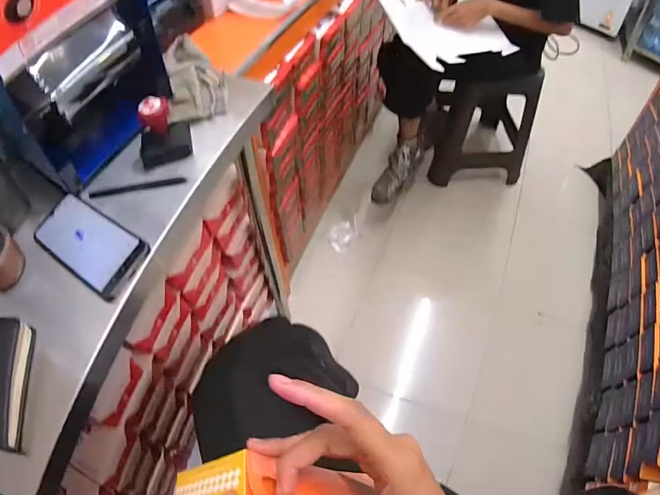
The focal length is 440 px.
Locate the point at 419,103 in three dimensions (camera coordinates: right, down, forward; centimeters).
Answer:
(25.4, -42.4, 121.7)

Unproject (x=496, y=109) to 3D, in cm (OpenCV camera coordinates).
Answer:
(70.4, -60.8, 174.3)

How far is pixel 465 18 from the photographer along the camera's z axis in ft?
3.232

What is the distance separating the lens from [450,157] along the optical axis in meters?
1.467

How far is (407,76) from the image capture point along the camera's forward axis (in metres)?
1.155

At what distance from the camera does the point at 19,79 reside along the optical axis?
370 mm

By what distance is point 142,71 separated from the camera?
0.516 m

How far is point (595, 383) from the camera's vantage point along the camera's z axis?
3.316 feet

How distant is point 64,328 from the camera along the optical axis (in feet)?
1.331

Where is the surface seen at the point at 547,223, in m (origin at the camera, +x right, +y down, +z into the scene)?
(0.804, -0.097, 1.494)

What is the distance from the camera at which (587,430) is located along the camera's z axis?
0.946 metres

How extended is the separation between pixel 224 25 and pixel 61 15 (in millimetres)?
580

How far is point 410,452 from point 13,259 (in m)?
0.475

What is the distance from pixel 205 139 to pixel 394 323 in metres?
0.894

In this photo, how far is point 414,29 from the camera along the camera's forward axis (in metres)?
0.932
